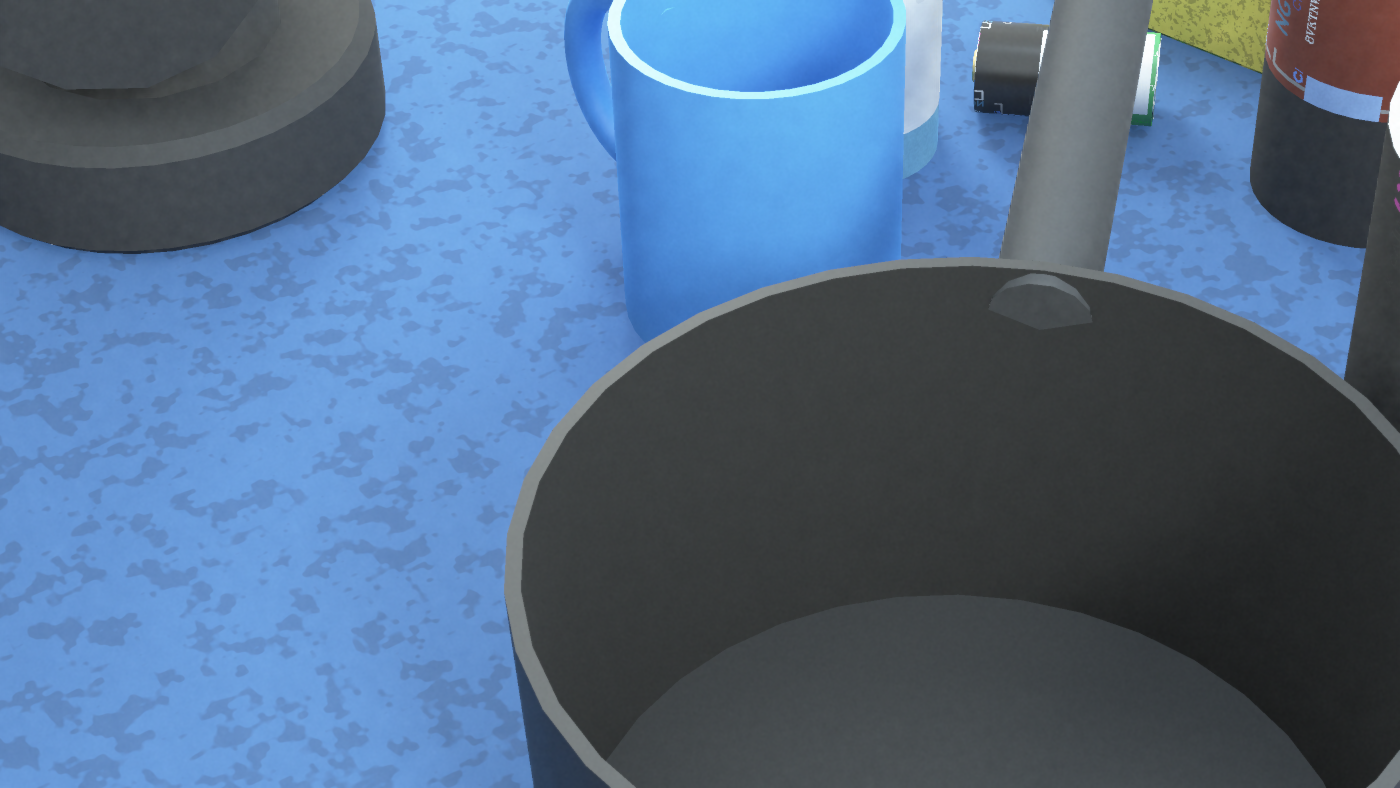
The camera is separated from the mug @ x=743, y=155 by 59.8 centimetres.
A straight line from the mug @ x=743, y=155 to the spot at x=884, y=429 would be 8.7 centimetres long.
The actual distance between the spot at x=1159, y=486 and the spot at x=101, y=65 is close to 29.8 centimetres.
